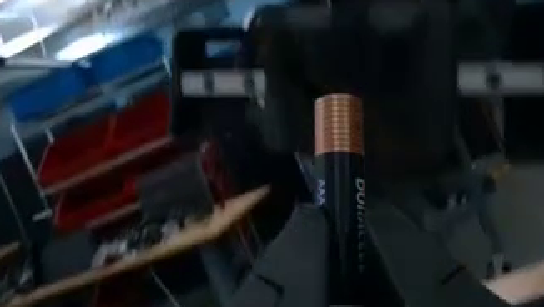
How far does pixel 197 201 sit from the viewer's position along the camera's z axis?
3154 mm

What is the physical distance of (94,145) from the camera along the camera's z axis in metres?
3.610

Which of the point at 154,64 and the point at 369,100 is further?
the point at 154,64

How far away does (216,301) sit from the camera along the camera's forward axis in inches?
118.92

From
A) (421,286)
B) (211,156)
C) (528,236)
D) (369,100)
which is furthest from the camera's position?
(211,156)

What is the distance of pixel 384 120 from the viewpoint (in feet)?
0.602

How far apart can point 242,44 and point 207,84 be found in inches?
0.98

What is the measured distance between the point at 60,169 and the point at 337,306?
3.766m

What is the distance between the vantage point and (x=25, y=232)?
12.803 feet

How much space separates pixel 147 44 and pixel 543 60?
3.579 m

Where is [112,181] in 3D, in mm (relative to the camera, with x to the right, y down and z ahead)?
(-1052, 180, 3580)

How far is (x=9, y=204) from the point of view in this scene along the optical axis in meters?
4.053

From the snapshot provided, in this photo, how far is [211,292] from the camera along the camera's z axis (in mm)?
2981

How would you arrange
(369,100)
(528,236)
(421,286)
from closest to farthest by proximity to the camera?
(421,286), (369,100), (528,236)

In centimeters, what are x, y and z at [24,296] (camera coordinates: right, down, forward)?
(-127.1, 73.1, 278.9)

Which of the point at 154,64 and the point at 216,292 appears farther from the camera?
the point at 154,64

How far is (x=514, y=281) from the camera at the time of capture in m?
0.633

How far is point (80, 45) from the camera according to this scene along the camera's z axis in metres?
4.331

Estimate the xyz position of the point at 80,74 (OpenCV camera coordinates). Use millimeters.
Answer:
(-1268, -528, 3574)

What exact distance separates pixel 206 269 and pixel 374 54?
2.750 metres

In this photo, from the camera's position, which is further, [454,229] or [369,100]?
[454,229]

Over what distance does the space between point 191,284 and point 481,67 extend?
293.7cm

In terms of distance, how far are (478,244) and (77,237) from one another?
2.052 m
